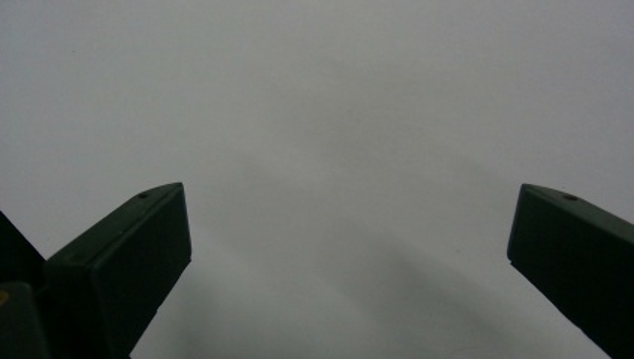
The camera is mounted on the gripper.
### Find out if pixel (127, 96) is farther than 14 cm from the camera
yes

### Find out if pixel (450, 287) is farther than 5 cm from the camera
yes

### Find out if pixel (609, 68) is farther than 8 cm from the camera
yes

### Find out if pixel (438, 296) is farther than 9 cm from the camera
yes

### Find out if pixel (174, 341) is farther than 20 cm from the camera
no

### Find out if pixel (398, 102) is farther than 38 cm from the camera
no

